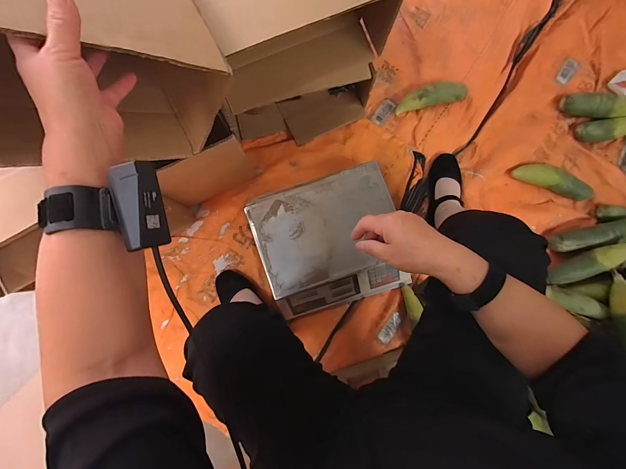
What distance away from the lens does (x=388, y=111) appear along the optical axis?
830 mm

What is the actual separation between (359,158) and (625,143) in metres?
0.732

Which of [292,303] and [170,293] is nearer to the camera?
[170,293]

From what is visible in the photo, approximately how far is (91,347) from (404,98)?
0.861m

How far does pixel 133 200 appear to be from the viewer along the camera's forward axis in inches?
9.21

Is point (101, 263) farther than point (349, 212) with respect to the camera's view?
No

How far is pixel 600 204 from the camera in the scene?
0.790 meters

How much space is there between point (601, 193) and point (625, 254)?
0.607 ft

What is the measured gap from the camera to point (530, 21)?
2.722 ft

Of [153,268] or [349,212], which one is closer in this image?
[349,212]

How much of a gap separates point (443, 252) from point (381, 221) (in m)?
0.079

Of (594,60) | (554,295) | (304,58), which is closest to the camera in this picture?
(304,58)

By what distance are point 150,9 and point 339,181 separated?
1.481 feet

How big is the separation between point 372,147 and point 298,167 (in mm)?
212

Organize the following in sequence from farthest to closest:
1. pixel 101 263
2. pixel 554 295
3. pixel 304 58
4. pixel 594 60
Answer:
pixel 594 60 > pixel 554 295 > pixel 304 58 > pixel 101 263

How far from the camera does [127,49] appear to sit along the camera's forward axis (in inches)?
12.01

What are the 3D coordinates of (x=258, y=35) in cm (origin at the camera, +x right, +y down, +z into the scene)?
(-8.4, -30.9, 45.6)

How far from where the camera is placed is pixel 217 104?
0.441m

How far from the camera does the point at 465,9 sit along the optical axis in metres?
0.844

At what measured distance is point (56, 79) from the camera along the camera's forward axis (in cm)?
24.1

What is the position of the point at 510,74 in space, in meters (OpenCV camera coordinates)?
(0.550, -0.445, 0.812)

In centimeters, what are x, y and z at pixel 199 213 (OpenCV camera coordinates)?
(-31.3, -5.8, 82.0)

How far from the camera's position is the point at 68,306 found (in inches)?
8.62
